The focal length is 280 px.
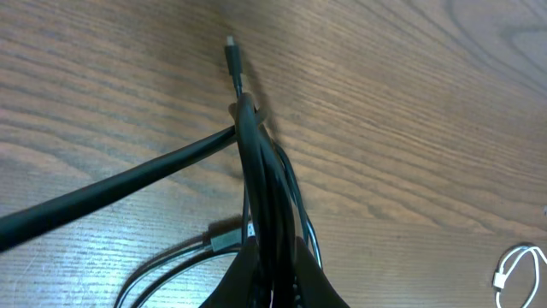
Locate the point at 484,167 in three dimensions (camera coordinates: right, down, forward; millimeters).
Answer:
(257, 16, 339)

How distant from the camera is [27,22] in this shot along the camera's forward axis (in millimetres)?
173

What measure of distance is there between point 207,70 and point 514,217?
42.8cm

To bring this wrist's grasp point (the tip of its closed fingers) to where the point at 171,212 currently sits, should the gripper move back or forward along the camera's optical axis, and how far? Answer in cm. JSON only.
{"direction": "forward", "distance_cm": 11.6}

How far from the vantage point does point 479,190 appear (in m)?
0.34

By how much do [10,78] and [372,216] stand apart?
305mm

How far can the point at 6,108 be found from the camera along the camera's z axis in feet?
0.56

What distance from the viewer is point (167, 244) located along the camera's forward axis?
0.693 feet

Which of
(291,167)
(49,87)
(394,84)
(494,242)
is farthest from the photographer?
(494,242)

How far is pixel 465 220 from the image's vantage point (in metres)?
0.33

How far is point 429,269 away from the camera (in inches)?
12.38

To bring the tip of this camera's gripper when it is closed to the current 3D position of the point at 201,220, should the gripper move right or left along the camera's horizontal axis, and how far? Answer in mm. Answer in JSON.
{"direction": "left", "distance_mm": 58}

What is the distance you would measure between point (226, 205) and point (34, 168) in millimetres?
130

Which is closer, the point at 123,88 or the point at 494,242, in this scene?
the point at 123,88

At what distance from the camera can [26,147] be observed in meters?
0.18

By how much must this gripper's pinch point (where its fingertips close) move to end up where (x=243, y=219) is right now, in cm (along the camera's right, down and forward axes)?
(-2.6, 2.0, 13.5)

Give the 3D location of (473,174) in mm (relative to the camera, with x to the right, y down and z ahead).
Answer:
(240, 25, 333)

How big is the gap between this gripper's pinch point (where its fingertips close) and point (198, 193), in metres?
0.14

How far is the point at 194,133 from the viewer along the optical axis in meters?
0.21

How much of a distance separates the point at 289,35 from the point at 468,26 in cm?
22.9

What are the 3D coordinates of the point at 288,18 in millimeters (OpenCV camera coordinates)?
(11, -116, 236)

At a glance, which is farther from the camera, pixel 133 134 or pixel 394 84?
pixel 394 84

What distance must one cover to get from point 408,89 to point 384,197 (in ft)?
0.38

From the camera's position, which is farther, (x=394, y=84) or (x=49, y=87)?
(x=394, y=84)

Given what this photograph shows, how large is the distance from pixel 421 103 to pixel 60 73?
0.32m

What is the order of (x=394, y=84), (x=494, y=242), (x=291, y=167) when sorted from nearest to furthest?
(x=291, y=167) → (x=394, y=84) → (x=494, y=242)

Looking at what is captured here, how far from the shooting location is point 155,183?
0.675 ft
